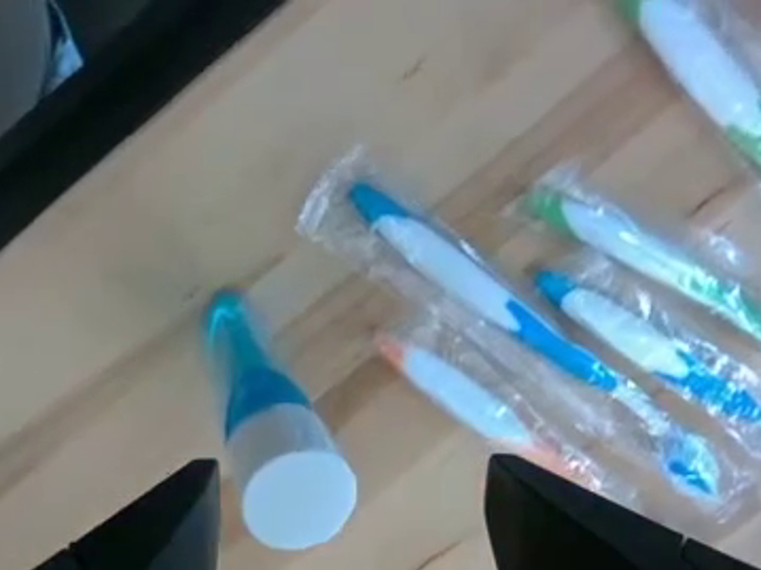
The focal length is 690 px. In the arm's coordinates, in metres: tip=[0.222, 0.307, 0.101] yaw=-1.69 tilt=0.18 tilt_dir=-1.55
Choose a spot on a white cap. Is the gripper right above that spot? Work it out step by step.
White cap: pixel (272, 458)
Where the gripper would land: (340, 441)
Error right in the picture ≈ -0.013 m
Error up in the picture ≈ -0.001 m
Picture right, in the arm's axes = (cos(yaw), sin(yaw)) = (cos(-1.69), sin(-1.69)) = (-0.119, -0.993)
Picture up, in the arm's axes = (-sin(yaw), cos(yaw)) = (0.993, -0.119)
Move = error right · picture right + error up · picture up = -0.013 · (-0.119, -0.993) + (-0.001) · (0.993, -0.119) = (0.001, 0.013) m
Goal = tip + move = (0.222, 0.307) + (0.001, 0.013) = (0.223, 0.320) m
Distance to move = √(0.001² + 0.013²) = 0.013 m
Lined up (within 0.02 m)? 0.013 < 0.02, so yes
